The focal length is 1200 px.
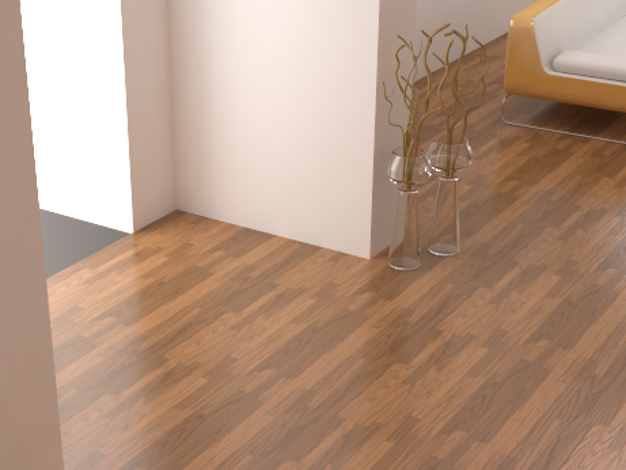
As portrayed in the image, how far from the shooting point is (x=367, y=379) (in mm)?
4603

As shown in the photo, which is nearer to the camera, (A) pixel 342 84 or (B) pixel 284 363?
(B) pixel 284 363

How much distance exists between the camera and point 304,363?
4.71m

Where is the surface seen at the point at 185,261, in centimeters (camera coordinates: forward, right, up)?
(556, -59, -12)

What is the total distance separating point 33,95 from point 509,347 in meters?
2.66

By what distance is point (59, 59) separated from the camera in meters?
5.72

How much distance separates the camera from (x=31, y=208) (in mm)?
3528

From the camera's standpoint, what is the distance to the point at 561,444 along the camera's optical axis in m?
4.22

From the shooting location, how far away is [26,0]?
570 centimetres

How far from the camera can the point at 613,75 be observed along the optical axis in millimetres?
7028

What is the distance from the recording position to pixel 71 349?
15.7 ft

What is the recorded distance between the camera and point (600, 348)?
4858mm

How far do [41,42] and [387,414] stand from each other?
8.57ft

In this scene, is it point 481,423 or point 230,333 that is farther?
point 230,333

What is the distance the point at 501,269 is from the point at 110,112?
1.96 m

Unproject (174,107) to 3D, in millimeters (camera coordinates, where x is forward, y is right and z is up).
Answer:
(5909, -681, 621)

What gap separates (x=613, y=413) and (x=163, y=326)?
1818 millimetres

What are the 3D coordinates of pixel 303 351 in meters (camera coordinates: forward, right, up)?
(4.80, -0.04, -0.46)

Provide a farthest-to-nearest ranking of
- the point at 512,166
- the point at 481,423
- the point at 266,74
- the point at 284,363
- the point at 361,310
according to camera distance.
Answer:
1. the point at 512,166
2. the point at 266,74
3. the point at 361,310
4. the point at 284,363
5. the point at 481,423

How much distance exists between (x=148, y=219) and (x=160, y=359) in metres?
1.36

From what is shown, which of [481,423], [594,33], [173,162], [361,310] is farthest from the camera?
[594,33]

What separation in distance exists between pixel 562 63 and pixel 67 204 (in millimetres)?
3036
